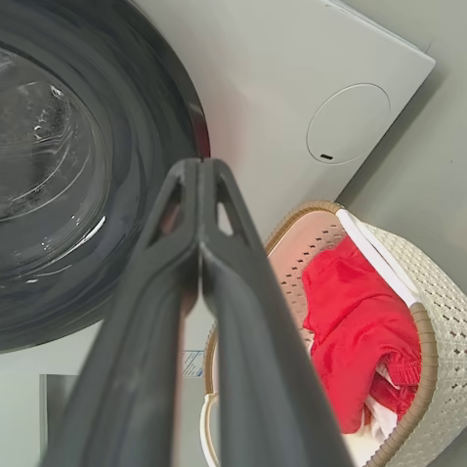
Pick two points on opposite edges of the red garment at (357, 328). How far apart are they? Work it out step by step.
Actual size ~ 16.2 cm
Opposite edges: (326, 250), (389, 409)
Size in the image = sqrt((389 - 326)**2 + (409 - 250)**2) = 171 px
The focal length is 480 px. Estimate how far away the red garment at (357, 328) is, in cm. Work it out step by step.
Distance from the camera = focal length * actual size / size in the image = 480 * 16.2 / 171 = 45.5 cm
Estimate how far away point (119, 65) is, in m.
0.431
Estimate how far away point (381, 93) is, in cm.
55.7
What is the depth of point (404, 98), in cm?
57.3
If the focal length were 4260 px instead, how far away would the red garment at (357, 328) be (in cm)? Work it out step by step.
Distance from the camera = focal length * actual size / size in the image = 4260 * 16.2 / 171 = 403.6 cm
